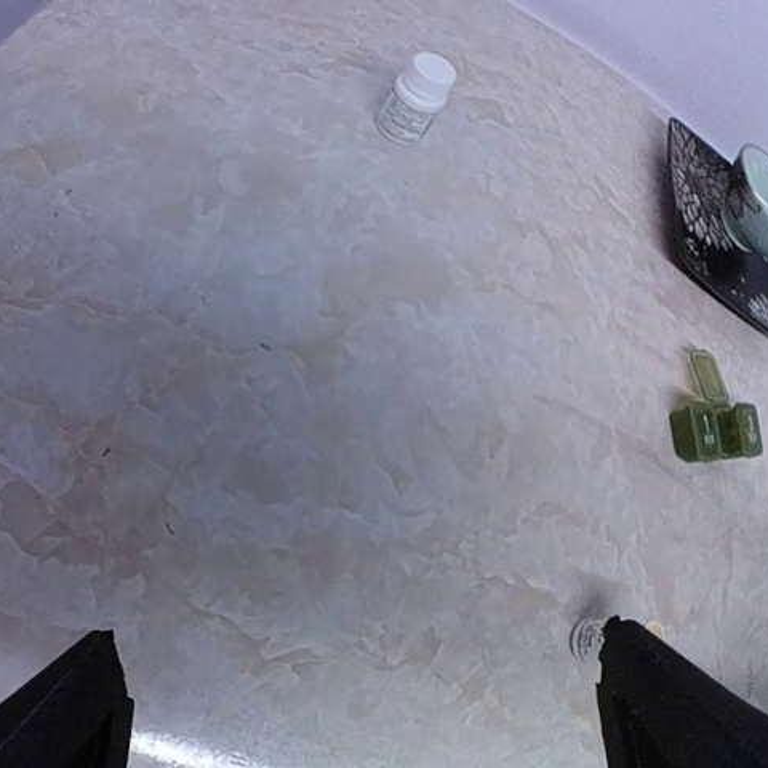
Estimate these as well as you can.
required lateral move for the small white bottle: Right.
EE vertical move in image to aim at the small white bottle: Up.
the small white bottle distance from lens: 32.5 centimeters.
